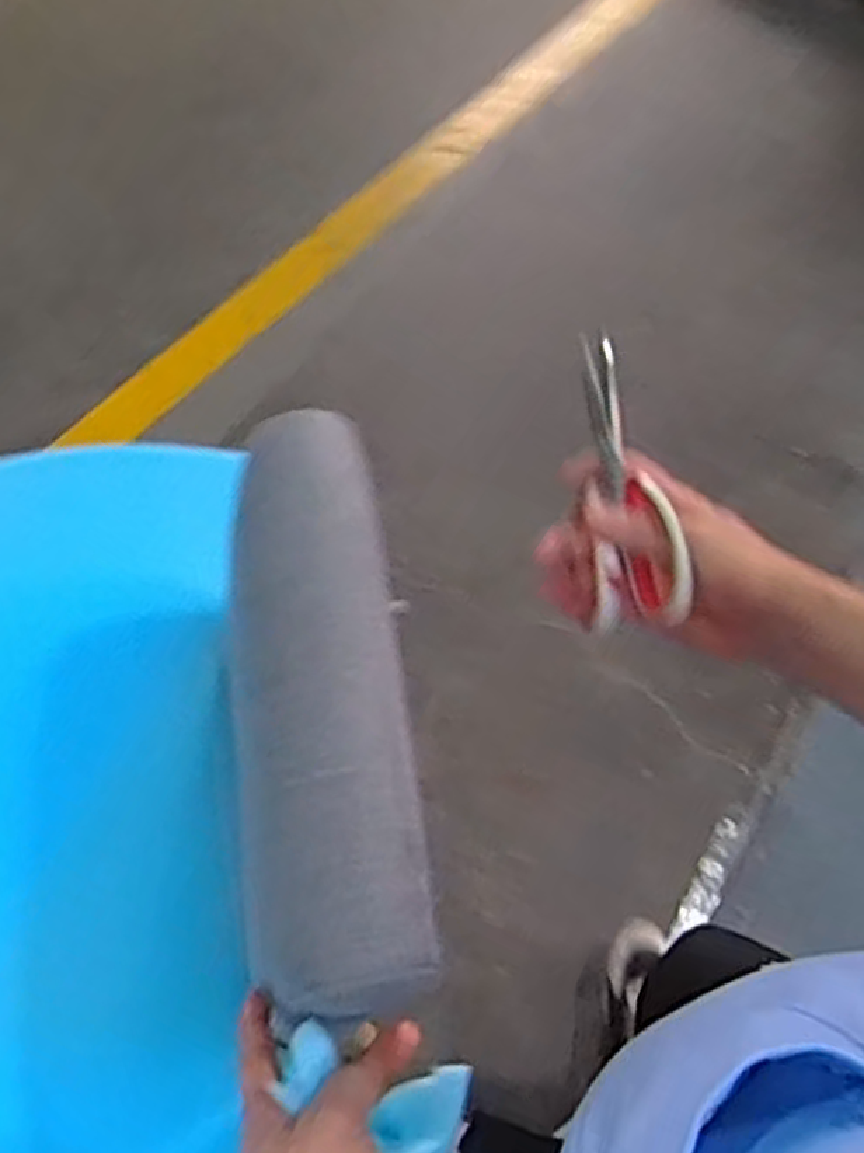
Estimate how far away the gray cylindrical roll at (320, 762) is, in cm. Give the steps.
Opposite edges: (272, 415), (348, 1038)
Actual span ≈ 34.6 cm
Span in pixels = sqrt((348 - 272)^2 + (1038 - 415)^2) = 628 px
Focal length ≈ 990 px
Distance = focal length * actual span / span in pixels = 990 * 34.6 / 628 = 54.5 cm
